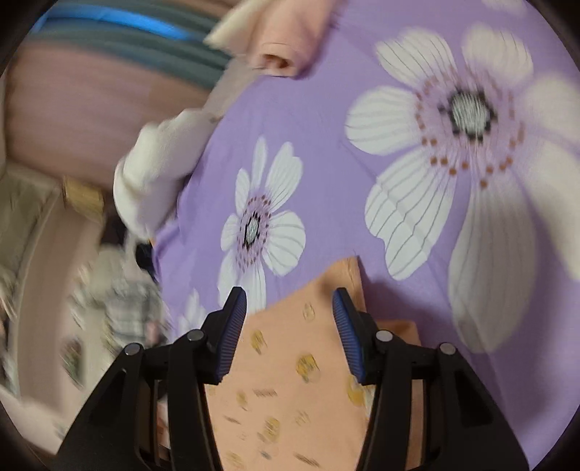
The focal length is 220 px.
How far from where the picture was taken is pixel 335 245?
0.623ft

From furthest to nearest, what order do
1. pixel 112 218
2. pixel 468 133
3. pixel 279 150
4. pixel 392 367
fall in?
pixel 112 218
pixel 279 150
pixel 468 133
pixel 392 367

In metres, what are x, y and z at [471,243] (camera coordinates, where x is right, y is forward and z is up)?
(0.107, 0.099, -0.004)

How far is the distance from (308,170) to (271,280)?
13.3 cm

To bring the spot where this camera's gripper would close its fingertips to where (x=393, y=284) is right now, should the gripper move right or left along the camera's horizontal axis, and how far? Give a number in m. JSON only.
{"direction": "right", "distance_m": 0.068}

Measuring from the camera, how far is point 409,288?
0.412 ft

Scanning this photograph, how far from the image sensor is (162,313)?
0.760 m

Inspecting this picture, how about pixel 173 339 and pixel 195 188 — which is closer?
pixel 195 188

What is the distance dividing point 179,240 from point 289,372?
0.516m

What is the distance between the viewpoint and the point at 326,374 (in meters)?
0.148

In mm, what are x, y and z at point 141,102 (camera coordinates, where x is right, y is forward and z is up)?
(-843, 868, 759)

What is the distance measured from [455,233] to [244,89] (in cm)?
51.8

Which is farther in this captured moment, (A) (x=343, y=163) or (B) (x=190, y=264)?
(B) (x=190, y=264)

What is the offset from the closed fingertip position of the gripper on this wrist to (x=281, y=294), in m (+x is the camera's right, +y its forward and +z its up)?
(-0.011, 0.105, -0.026)

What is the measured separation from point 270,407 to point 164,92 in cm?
135.6

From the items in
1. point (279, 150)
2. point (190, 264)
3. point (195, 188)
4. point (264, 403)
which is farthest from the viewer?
point (190, 264)

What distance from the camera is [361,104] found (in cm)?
18.6

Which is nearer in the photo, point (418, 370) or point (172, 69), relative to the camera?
point (418, 370)

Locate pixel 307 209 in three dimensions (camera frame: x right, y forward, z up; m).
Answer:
(0.018, 0.232, 0.029)

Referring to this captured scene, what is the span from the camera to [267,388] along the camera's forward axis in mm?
195

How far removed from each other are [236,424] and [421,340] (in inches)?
10.48

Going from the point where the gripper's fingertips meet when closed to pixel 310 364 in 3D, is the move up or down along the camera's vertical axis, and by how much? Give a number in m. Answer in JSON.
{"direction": "down", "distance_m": 0.070}

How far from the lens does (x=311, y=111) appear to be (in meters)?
0.244

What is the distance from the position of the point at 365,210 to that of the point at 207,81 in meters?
1.137

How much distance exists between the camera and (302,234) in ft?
0.757

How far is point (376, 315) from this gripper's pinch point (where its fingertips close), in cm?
6.3

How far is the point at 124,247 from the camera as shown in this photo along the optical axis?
109.6 cm
